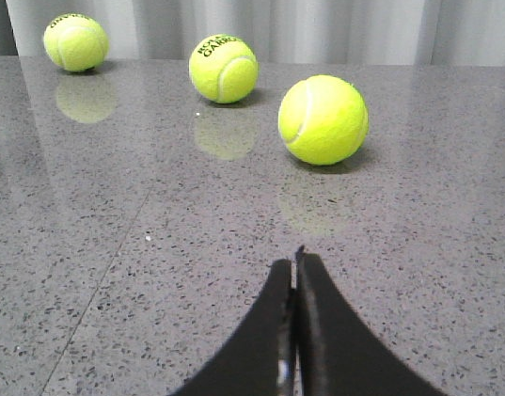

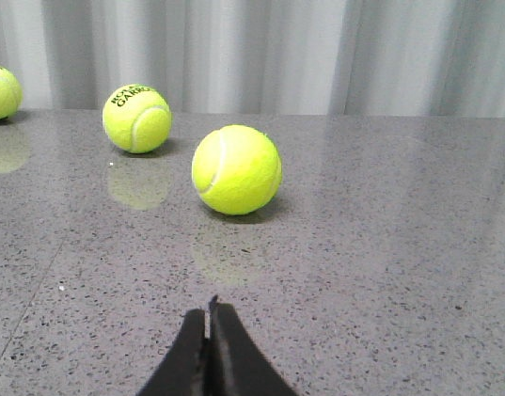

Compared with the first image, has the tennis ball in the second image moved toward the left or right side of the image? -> left
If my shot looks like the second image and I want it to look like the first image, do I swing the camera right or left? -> left
